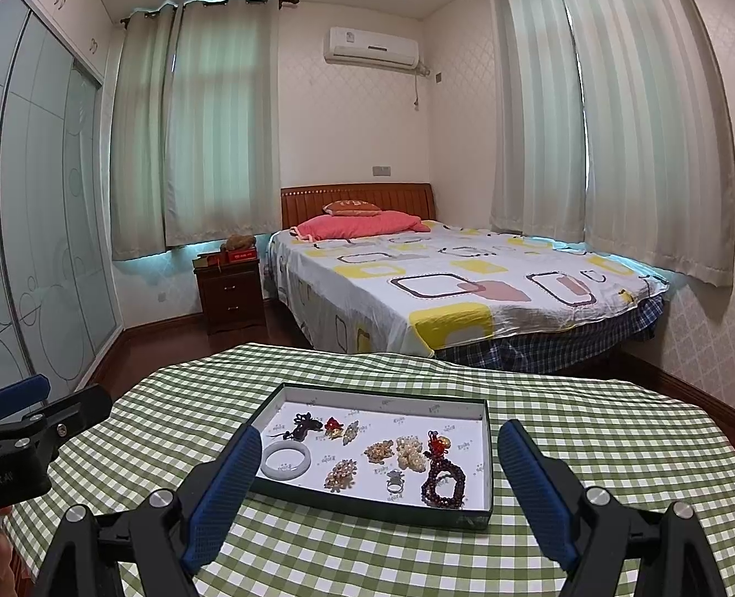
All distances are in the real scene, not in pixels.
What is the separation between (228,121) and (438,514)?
2.683 m

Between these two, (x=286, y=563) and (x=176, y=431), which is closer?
(x=286, y=563)

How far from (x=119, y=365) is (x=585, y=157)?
3.143m

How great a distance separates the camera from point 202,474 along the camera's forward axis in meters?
0.082

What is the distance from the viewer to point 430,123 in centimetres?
284.3

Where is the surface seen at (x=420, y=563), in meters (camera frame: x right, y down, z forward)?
(0.050, 0.252, 0.250)

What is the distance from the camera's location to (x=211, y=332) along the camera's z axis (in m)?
2.224

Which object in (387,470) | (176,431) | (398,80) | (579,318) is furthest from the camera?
(398,80)

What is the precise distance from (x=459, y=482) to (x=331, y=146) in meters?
2.755

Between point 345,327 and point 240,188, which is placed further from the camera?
point 240,188

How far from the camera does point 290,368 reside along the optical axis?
64.9 cm

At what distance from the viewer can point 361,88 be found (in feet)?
8.437

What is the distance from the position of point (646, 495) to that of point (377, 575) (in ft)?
1.143

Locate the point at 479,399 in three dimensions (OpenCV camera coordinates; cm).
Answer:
(16.4, 14.6, 46.4)

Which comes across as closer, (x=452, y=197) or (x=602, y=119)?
(x=602, y=119)

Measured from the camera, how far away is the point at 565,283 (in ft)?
3.534

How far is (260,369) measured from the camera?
2.154 feet

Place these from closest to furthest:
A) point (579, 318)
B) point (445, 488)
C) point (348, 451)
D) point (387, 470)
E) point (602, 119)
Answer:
point (445, 488)
point (387, 470)
point (348, 451)
point (579, 318)
point (602, 119)

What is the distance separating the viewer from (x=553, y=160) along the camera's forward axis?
5.429 ft

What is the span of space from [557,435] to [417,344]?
1.182ft

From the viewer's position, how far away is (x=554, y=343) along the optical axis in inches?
35.16

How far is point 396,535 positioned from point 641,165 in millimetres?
1792

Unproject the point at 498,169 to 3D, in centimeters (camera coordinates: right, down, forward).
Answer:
(88.2, -90.8, 208.6)
